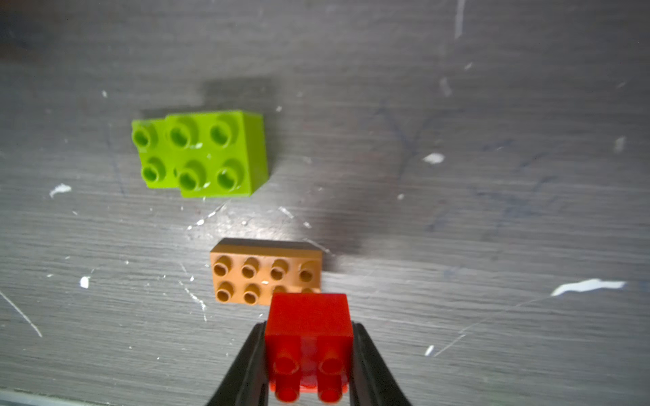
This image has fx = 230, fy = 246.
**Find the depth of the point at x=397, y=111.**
10.4 cm.

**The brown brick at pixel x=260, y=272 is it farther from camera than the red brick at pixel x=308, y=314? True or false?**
True.

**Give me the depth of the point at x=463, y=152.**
10.6 cm.

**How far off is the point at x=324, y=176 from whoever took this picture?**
11.6 cm.

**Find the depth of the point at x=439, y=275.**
12.5 cm.

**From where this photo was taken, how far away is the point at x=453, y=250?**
12.0 cm.

